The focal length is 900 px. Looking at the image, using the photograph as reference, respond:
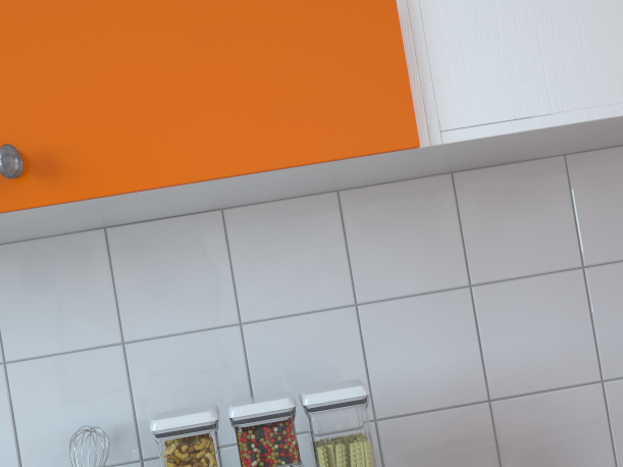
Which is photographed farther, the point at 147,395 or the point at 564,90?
the point at 147,395

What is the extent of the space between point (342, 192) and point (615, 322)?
490mm

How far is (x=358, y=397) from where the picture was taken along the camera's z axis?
3.99 feet

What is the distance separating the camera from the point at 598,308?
147 cm

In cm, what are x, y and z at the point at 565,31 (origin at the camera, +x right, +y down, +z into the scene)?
(31, -25, 114)

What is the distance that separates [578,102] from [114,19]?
571mm

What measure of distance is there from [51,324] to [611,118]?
868mm

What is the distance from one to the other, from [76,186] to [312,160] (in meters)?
0.28

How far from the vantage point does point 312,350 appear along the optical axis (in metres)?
1.43

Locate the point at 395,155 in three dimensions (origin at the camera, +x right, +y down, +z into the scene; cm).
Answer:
(10, -10, 114)

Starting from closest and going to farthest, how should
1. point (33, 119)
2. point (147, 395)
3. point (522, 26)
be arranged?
point (33, 119), point (522, 26), point (147, 395)

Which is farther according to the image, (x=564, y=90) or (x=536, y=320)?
(x=536, y=320)

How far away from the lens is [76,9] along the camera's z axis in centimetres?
108

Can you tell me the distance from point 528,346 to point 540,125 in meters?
0.46

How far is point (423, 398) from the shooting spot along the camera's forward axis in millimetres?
1438

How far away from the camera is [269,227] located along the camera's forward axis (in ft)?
4.71

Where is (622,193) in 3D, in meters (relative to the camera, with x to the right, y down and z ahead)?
(0.50, -0.06, 1.49)

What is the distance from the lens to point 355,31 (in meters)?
1.10

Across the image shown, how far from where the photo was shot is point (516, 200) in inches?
58.0

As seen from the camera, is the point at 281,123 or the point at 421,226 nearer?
the point at 281,123

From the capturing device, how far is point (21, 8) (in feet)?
3.51

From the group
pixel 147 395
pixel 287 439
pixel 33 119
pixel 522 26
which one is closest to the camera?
pixel 33 119

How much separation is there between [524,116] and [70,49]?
552mm
